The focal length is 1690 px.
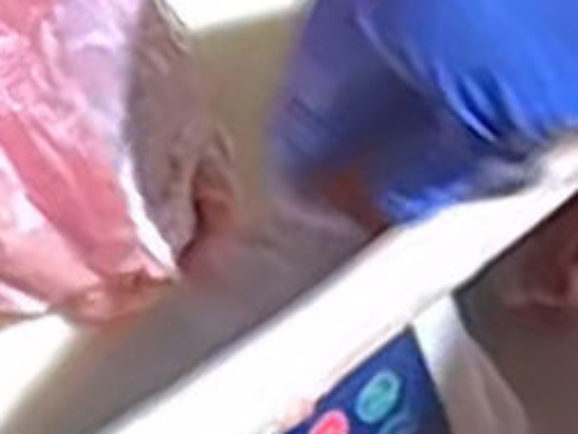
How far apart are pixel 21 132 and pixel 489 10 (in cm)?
13.4

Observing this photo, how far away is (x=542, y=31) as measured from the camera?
319mm

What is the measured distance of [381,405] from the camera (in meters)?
0.570

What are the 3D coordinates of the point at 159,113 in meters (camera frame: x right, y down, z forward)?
(-0.035, -0.028, 0.453)

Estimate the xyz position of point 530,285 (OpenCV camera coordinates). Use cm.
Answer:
(9.2, 2.6, 67.4)

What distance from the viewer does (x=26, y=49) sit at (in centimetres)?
40.8

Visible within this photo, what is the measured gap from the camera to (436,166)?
36.2 centimetres

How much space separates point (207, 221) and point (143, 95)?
0.043m

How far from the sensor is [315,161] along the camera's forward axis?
37.4 cm

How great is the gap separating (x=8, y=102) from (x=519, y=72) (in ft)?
0.443

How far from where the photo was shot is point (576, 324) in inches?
26.81

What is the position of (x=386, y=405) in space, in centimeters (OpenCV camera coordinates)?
(3.1, 6.1, 57.1)

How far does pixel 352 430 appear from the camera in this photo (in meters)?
0.566

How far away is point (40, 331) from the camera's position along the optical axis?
0.469 meters

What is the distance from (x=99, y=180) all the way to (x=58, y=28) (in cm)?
3.9

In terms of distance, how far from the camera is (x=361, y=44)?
1.108 ft

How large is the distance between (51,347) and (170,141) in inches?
2.62
